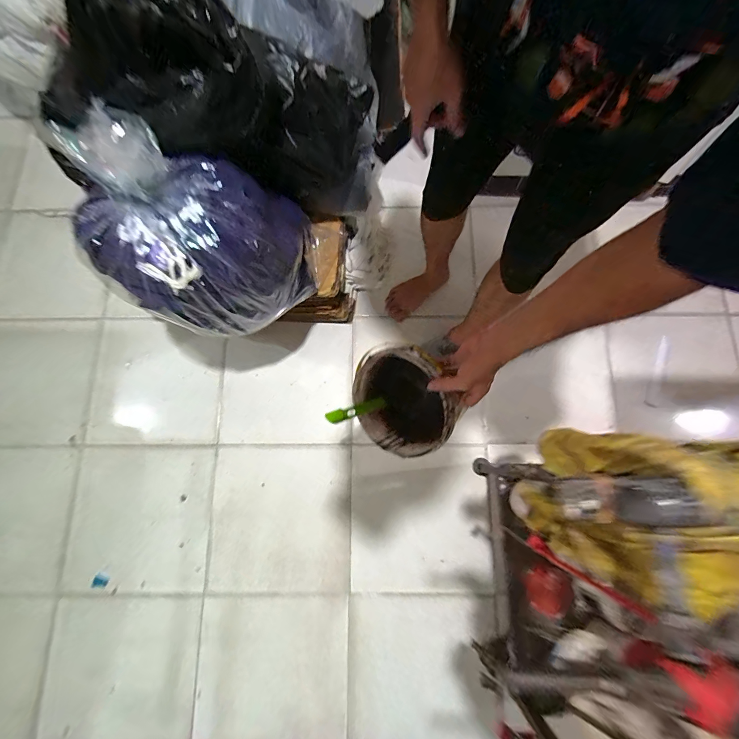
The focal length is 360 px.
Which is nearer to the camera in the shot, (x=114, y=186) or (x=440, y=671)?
(x=114, y=186)

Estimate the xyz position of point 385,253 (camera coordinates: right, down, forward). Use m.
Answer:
(0.053, -0.379, 1.160)

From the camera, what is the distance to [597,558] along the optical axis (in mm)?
383

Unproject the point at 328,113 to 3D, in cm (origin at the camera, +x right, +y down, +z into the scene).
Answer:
(-8.5, -52.3, 72.6)

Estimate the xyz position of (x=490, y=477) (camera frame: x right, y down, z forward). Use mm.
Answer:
(350, 315, 1033)

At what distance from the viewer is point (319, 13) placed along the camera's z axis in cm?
73.1

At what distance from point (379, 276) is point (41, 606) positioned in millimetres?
1347

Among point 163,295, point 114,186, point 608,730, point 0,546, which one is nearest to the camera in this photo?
point 608,730

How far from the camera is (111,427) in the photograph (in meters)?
1.071

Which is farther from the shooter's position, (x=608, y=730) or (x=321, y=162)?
(x=321, y=162)

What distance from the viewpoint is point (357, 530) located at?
100.4 centimetres

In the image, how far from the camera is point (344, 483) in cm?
103.7

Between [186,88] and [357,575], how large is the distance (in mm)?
1127

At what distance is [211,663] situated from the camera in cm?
92.2

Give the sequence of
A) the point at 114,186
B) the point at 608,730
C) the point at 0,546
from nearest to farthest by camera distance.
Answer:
1. the point at 608,730
2. the point at 114,186
3. the point at 0,546

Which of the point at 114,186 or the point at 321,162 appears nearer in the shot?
the point at 114,186

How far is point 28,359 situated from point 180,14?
1125 millimetres

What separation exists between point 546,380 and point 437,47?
923 mm

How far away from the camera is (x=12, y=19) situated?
899 millimetres

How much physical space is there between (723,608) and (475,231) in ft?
3.721

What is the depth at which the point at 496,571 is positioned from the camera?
1.004 m

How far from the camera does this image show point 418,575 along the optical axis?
980 mm

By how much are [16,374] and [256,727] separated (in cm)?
123.9
